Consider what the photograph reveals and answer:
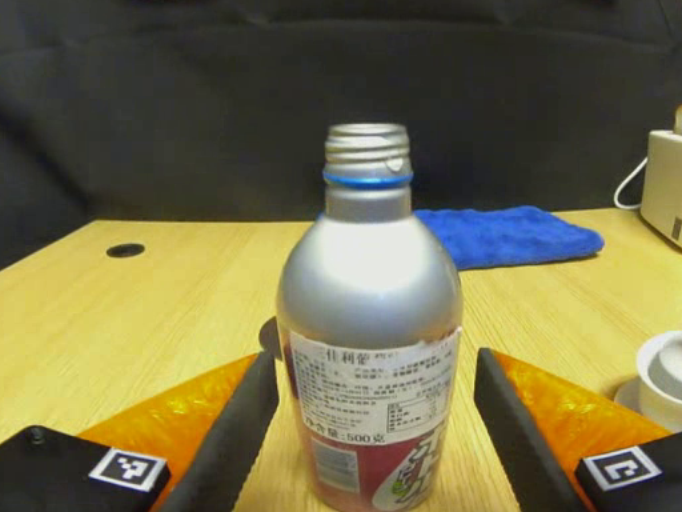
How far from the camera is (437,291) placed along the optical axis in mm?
124

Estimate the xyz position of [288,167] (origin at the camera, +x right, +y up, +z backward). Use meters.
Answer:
(-0.072, 0.133, -0.557)

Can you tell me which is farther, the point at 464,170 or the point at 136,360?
the point at 464,170

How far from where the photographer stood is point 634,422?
0.092m

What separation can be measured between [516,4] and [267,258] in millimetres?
495

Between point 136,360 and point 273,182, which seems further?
point 273,182

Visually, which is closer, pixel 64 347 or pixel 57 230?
pixel 64 347

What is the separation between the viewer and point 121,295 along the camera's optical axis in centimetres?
41.5

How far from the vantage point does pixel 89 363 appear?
0.993ft

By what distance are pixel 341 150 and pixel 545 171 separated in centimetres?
54.3

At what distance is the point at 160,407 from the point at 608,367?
29.4 cm

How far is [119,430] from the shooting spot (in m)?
0.101

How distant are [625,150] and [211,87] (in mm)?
620

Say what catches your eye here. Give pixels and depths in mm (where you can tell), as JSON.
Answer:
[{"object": "towel", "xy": [506, 238], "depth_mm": 474}, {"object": "white teacup", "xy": [670, 396], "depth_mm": 154}, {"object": "wooden table", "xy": [73, 334], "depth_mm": 343}, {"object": "water bottle", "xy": [368, 334]}]

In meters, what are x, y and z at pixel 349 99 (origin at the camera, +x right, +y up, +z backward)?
(0.010, 0.226, -0.509)

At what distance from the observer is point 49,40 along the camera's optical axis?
445mm

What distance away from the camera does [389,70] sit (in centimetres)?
48.9

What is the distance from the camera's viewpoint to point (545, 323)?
338mm
